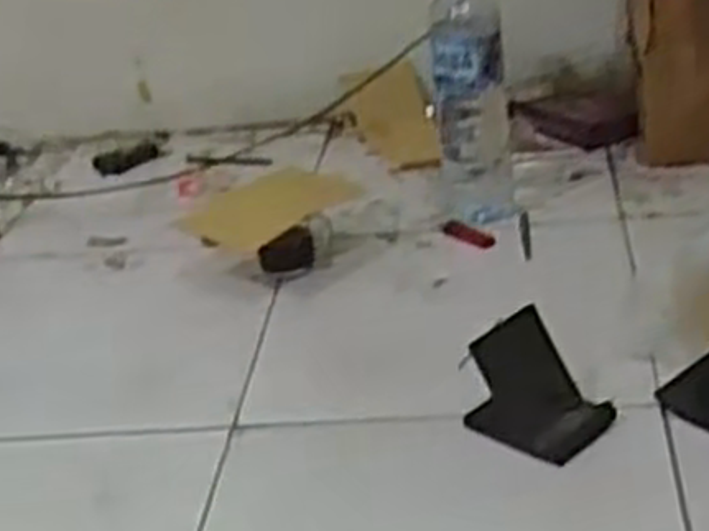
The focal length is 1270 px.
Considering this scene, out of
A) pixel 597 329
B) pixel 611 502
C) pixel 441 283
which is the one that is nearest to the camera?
pixel 611 502

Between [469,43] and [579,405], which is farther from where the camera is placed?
[469,43]

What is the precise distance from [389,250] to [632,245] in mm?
286

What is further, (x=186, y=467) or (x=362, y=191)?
(x=362, y=191)

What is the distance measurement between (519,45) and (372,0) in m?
0.280

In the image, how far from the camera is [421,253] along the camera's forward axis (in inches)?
59.00

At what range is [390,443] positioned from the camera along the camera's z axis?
45.66 inches

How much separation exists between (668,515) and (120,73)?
1.240 metres

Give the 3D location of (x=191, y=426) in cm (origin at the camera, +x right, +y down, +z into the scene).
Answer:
(-15.4, 15.2, 120.4)

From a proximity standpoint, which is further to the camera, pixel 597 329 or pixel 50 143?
pixel 50 143

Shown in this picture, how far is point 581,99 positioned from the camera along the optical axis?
184.3 cm

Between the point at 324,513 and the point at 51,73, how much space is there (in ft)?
3.550

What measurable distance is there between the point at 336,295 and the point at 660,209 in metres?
0.431

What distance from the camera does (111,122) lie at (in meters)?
2.023

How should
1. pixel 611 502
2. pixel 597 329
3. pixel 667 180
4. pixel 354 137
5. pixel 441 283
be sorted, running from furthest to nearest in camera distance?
pixel 354 137 > pixel 667 180 > pixel 441 283 > pixel 597 329 > pixel 611 502

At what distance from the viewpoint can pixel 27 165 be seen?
1943mm

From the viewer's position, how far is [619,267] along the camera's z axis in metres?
1.394

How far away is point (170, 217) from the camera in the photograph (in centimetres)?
165.6

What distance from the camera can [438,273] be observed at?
1.447m

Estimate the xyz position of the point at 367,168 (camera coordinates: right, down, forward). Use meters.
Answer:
(0.018, -0.133, 1.742)

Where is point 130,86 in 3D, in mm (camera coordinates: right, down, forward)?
(-349, -280, 1991)

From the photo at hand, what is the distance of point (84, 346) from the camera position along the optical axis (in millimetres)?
1349

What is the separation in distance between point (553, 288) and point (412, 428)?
0.287m
